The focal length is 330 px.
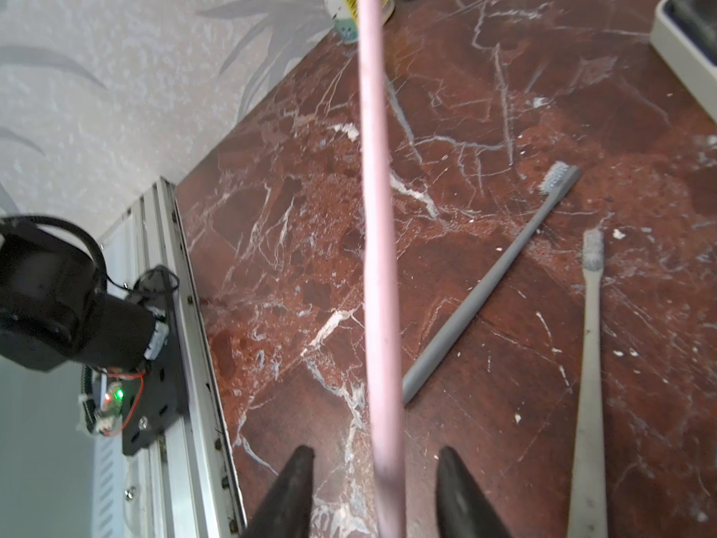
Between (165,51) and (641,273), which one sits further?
(165,51)

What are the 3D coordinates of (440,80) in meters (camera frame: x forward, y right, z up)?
(0.323, 0.082, 0.173)

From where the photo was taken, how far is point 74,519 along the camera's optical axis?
304 millimetres

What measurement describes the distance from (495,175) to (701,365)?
15.5 cm

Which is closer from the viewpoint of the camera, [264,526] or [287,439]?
[264,526]

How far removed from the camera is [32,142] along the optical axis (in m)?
0.480

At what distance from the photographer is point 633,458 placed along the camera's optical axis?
143 mm

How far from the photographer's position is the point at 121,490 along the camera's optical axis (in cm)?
29.0

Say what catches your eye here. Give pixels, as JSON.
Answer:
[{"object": "pink handle", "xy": [378, 231]}]

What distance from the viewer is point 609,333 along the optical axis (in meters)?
0.167

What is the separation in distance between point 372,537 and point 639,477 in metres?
0.134

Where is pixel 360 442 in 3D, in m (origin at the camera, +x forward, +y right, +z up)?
(0.208, 0.002, -0.102)

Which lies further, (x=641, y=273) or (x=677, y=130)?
(x=677, y=130)

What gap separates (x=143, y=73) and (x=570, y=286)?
1.939ft

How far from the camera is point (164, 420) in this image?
29.2 centimetres

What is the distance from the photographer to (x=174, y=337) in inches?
13.51

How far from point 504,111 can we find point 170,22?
47.3 cm

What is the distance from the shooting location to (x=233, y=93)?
21.65 inches
